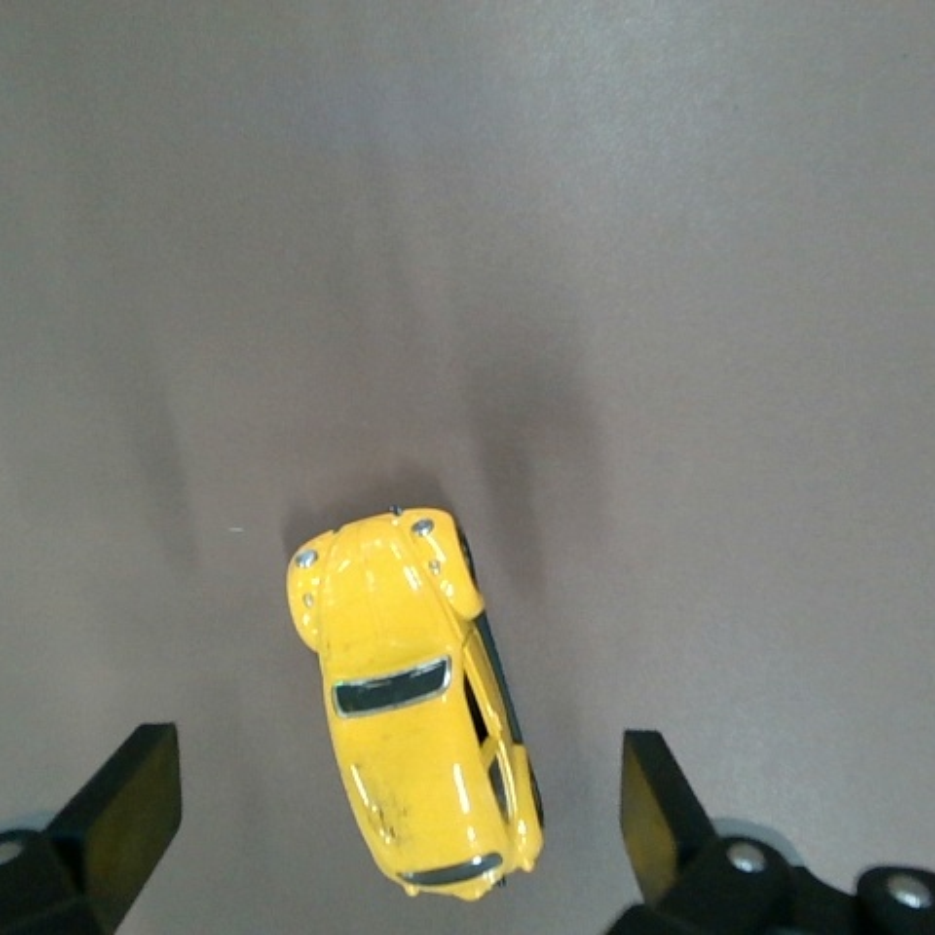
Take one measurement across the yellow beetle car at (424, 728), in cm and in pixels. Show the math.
Actual size: about 10.2 cm
Opposite edges: (361, 520), (477, 899)
Size in the image = sqrt((477 - 361)^2 + (899 - 520)^2) = 396 px
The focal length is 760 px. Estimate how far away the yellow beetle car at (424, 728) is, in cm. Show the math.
Depth = focal length * actual size / size in the image = 760 * 10.2 / 396 = 19.6 cm
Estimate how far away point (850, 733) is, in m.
0.20
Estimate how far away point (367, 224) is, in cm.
19.7
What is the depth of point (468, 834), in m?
0.18
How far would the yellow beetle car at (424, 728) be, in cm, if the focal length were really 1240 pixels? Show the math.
Depth = focal length * actual size / size in the image = 1240 * 10.2 / 396 = 31.9 cm
